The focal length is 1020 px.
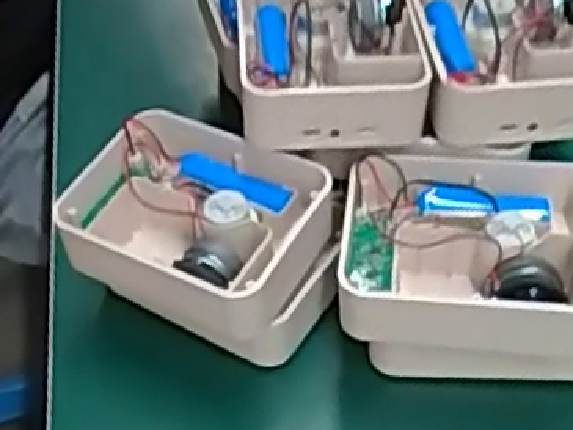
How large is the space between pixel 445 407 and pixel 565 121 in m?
0.16

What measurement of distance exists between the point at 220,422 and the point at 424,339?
0.12 meters

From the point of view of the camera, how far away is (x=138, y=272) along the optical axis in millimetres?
522

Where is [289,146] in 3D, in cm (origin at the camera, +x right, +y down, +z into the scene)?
(0.1, -3.7, 55.2)

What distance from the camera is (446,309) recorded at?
0.50 m

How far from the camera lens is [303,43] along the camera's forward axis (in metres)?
0.59

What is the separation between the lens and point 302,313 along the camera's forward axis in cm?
55.4

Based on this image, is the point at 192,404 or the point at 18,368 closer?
the point at 192,404

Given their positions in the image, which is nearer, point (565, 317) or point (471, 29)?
point (565, 317)

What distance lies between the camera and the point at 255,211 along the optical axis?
536 millimetres

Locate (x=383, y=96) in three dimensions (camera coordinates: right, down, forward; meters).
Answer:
(0.049, -0.061, 0.531)

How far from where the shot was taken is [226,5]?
701 millimetres

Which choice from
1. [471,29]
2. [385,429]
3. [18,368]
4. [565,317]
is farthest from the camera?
[18,368]

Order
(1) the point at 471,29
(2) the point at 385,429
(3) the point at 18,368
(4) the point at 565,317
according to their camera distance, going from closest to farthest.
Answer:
1. (4) the point at 565,317
2. (2) the point at 385,429
3. (1) the point at 471,29
4. (3) the point at 18,368

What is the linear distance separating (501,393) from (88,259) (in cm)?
23.2

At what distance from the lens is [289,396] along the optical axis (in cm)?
54.5

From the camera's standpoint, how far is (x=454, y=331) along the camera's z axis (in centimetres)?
51.1

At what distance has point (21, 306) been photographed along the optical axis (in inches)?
59.82

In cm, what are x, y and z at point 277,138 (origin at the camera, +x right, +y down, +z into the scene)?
(-0.6, -4.1, 54.9)

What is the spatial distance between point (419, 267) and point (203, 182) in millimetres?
125

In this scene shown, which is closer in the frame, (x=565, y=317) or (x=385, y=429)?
(x=565, y=317)

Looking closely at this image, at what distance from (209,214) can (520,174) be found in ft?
0.55

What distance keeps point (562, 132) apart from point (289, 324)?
177mm
